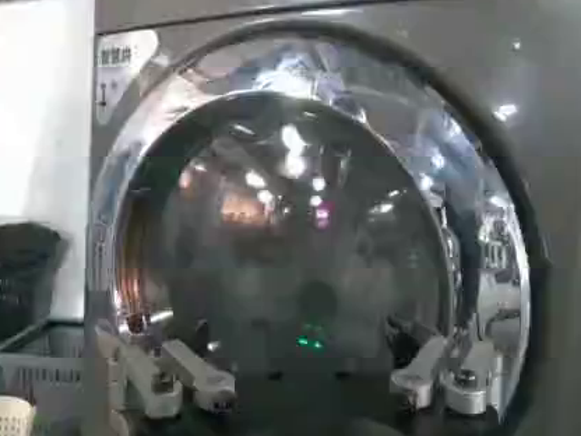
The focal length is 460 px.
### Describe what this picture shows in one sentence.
A gripper's two pale grey jaws reach toward a large round dark glass door with a shiny chrome rim on a grey appliance, with a white surface and a slatted basket off to the left.

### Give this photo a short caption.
Round glass door with shiny rim

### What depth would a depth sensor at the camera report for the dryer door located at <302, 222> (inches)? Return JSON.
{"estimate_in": 21.4}

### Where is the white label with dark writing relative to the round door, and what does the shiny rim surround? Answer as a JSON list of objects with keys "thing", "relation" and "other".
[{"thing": "white label", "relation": "above and to the left of", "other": "round door"}, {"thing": "shiny rim", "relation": "around", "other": "dark glass"}]

